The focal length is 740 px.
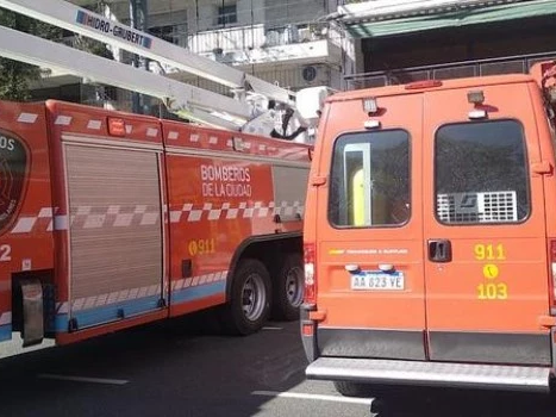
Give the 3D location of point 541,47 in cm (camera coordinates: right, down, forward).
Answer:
(705, -433, 1962)

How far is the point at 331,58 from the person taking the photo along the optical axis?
2056cm

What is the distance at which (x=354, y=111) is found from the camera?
557cm

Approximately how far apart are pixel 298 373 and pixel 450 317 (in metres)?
2.38

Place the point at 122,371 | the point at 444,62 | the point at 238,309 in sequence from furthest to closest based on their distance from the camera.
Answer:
the point at 444,62 → the point at 238,309 → the point at 122,371

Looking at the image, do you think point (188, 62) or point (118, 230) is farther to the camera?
point (188, 62)

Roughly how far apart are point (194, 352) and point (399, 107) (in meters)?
4.17

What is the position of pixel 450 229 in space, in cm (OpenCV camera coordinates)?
(122, 15, 518)

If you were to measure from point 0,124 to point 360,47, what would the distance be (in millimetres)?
16427

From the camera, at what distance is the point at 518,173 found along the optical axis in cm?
501

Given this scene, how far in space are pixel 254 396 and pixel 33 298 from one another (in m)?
2.02

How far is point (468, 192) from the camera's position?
5173 mm

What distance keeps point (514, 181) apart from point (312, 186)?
1484mm

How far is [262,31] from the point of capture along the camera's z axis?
69.9 ft

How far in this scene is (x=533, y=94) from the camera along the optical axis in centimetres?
505

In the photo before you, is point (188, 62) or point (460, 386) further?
point (188, 62)

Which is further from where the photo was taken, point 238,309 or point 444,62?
point 444,62

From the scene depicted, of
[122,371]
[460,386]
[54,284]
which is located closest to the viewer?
[460,386]

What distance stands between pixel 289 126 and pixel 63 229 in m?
5.79

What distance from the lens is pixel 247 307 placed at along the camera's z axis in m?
9.33

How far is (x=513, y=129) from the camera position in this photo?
505cm

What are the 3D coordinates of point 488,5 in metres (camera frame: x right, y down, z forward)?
(5.11, -4.92, 17.76)

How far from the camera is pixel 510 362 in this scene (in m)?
4.94
